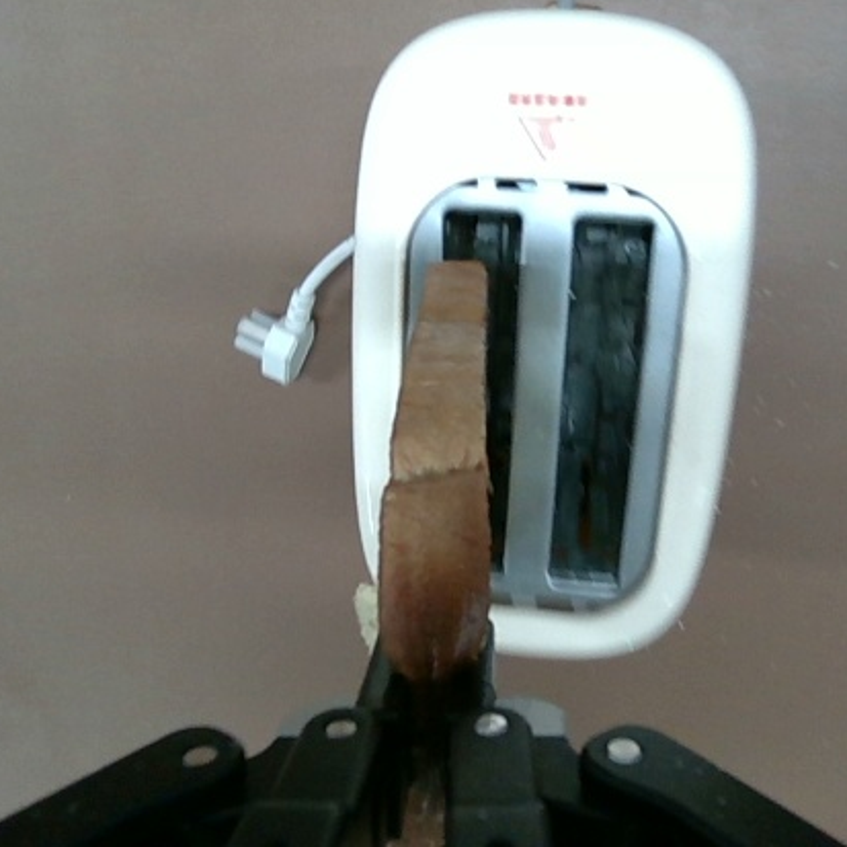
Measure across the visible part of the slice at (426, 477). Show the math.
Real size ≈ 1.8 cm
Edges: (391, 477), (489, 479)
Size in the image = √((489 - 391)² + (479 - 477)²) = 98 px
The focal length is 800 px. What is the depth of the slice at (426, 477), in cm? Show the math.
Depth = focal length · real size / size in the image = 800 · 1.8 / 98 = 14.7 cm
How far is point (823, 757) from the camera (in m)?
0.469
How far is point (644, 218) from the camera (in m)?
0.245
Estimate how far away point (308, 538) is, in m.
0.470
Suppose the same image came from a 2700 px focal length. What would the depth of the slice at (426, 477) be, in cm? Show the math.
Depth = focal length · real size / size in the image = 2700 · 1.8 / 98 = 49.6 cm
